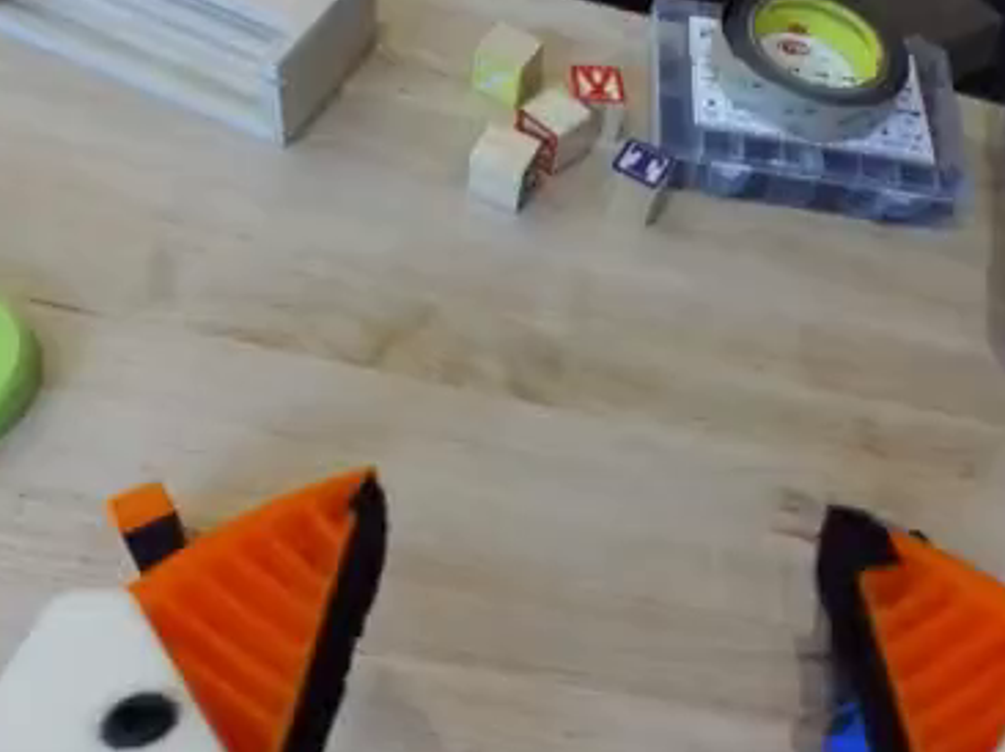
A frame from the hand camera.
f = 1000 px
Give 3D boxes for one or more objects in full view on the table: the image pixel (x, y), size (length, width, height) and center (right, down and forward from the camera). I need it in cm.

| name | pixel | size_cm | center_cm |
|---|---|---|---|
| wooden letter block | [501, 174] | [3.4, 2.5, 3.3] | [0.2, -10.9, 55.5] |
| wooden letter block | [641, 171] | [3.2, 2.7, 3.1] | [7.7, -10.5, 56.5] |
| wooden letter block | [564, 124] | [4.0, 3.3, 3.2] | [3.1, -13.4, 57.7] |

